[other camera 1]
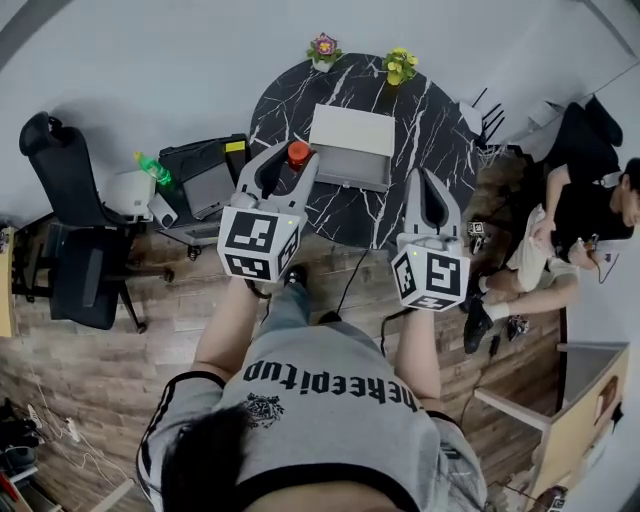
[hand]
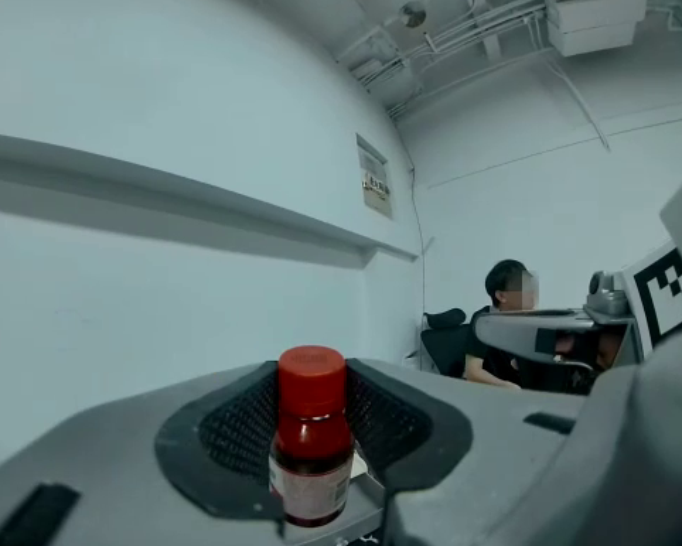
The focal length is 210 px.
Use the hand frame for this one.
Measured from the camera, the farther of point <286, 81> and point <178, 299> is point <286, 81>.
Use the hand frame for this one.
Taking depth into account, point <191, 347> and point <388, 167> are 182.3 centimetres apart.
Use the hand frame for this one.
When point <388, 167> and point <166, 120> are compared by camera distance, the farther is point <388, 167>.
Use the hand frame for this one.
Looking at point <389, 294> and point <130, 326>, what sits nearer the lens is point <130, 326>.
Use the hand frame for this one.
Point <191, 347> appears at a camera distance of 59.4 centimetres.
